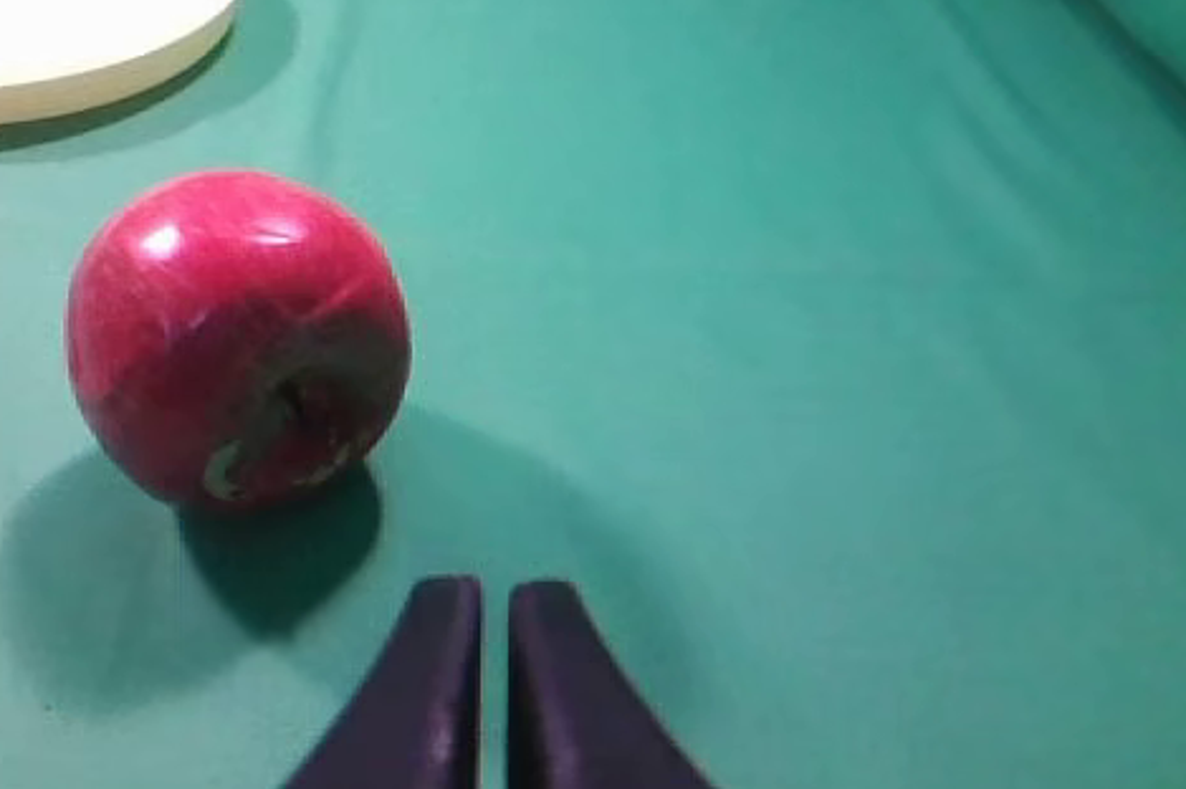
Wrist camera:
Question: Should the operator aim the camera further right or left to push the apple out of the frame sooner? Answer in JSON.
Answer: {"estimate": "right"}

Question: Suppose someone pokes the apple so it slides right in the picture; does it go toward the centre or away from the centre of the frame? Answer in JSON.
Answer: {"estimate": "toward the centre"}

